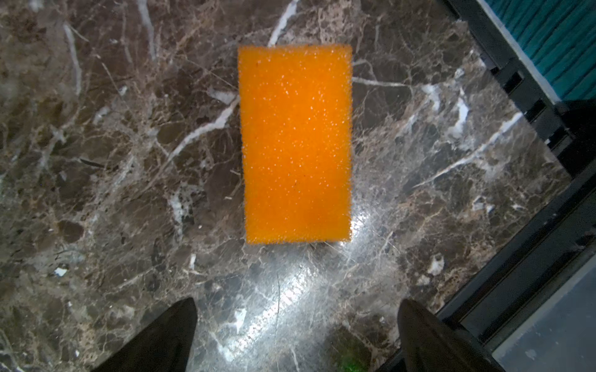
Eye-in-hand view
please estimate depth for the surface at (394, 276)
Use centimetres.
16.3
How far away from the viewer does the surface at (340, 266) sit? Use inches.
6.3
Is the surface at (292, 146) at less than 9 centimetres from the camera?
nope
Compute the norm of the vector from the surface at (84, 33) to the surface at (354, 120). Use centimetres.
18.9
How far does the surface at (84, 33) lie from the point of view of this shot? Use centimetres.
13.7
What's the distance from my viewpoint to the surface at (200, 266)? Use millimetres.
157
